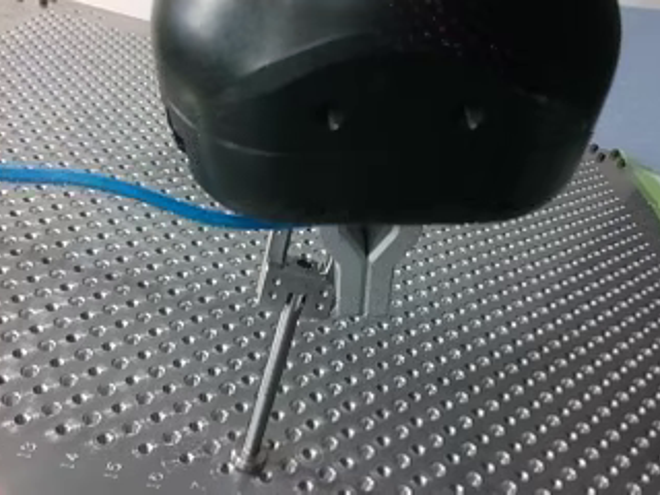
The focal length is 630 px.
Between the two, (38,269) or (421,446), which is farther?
(38,269)

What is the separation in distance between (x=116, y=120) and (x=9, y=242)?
209 millimetres

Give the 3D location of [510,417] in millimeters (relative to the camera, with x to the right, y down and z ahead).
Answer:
(111, 105, 386)

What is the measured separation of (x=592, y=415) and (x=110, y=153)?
41.7 centimetres

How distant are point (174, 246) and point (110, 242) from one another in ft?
0.141

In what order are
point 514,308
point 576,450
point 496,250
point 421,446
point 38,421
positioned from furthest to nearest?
point 496,250 → point 514,308 → point 576,450 → point 421,446 → point 38,421

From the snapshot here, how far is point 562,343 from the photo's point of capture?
1.526 feet

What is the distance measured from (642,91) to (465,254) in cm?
54.3

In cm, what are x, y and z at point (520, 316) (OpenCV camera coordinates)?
(14.5, 5.3, 48.0)

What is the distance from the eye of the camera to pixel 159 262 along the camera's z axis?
422 mm

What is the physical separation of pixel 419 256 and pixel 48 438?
1.033ft

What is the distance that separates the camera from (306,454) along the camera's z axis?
325 millimetres

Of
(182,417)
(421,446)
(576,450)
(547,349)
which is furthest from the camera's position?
(547,349)

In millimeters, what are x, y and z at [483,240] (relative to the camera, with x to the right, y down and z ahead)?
(138, -6, 566)

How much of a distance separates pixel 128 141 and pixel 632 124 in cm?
69.5

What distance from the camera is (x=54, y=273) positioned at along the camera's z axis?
0.389m

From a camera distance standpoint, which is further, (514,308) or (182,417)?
(514,308)

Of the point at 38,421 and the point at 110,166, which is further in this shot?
the point at 110,166

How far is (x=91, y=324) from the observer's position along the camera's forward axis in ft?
1.178

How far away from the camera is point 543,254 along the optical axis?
57.3cm

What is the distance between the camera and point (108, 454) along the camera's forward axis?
0.293 metres

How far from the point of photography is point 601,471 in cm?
36.8

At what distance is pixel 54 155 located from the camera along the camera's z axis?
1.645 ft
